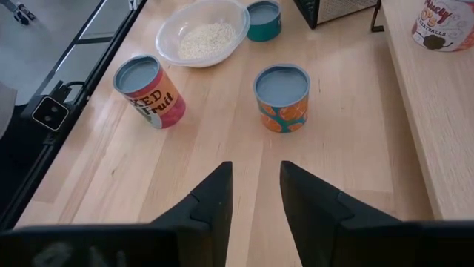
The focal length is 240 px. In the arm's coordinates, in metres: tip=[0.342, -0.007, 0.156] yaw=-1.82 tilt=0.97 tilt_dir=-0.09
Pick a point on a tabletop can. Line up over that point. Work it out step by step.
Tabletop can: pixel (281, 96)
Where the gripper would land: (283, 239)
Error right in the image ≈ 0.016 m
Error up in the image ≈ 0.139 m
Image right, in the arm's axes = (cos(yaw), sin(yaw)) = (cos(-1.82), sin(-1.82)) = (-0.247, -0.969)
Image up, in the arm's axes = (-sin(yaw), cos(yaw)) = (0.969, -0.247)
Move = error right × image right + error up × image up = 0.016 × (-0.247, -0.969) + 0.139 × (0.969, -0.247) = (0.131, -0.050) m
Target = tip + move = (0.342, -0.007) + (0.131, -0.050) = (0.473, -0.057) m
Length of the move = √(0.131² + (-0.050)²) = 0.140 m
Already lined up (within 0.02 m)? 0.140 ≥ 0.02, so no
